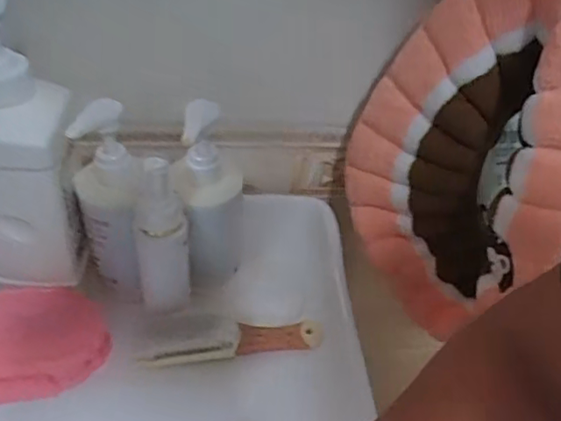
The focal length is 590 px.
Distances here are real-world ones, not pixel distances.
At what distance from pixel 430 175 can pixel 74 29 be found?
0.382 m

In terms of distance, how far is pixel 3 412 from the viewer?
48.4 centimetres

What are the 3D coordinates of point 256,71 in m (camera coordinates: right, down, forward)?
(-0.023, -0.130, 0.549)

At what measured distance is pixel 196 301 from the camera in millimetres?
564

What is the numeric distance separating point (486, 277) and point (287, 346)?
0.195 meters

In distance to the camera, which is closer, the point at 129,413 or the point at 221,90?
the point at 129,413

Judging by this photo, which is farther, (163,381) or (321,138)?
(321,138)

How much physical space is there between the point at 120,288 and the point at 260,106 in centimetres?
23.5

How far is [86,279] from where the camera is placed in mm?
544

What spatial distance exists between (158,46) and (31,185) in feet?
0.645

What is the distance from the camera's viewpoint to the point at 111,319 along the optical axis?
51.4 centimetres

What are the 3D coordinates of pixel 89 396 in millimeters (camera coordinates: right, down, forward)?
(-163, 159, 503)

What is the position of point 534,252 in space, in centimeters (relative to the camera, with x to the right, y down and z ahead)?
(20.8, 3.4, 48.0)

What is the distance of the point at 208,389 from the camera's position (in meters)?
0.518

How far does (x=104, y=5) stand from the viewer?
0.543 meters

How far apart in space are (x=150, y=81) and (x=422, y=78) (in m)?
0.302

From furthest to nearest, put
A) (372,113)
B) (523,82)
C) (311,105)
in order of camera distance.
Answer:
(311,105)
(372,113)
(523,82)

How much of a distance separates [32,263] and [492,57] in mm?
416

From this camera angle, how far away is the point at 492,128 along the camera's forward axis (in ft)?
1.652

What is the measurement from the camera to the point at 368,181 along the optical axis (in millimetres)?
591

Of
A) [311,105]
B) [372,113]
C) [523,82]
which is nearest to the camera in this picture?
[523,82]

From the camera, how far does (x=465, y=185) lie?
0.543 metres

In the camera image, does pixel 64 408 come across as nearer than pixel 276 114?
Yes
